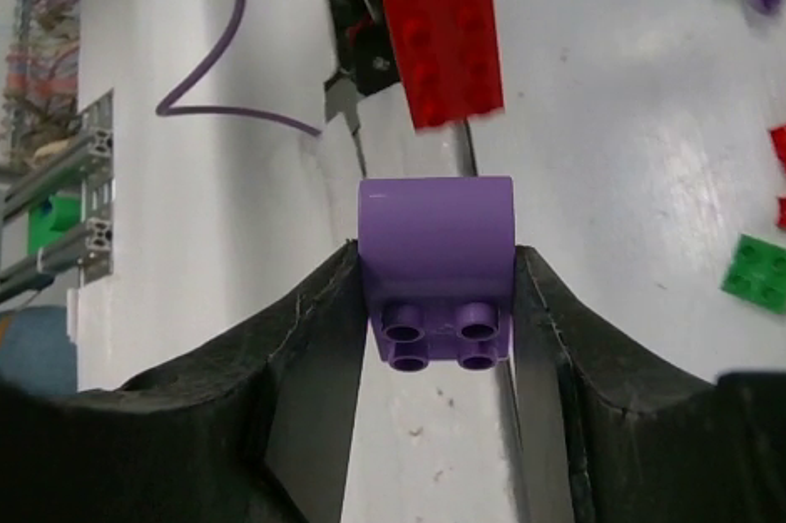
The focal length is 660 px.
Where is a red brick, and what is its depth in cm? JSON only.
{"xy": [442, 19], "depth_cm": 19.0}
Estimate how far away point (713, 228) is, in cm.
36.3
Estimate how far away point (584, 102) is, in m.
0.426
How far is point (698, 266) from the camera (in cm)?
36.5
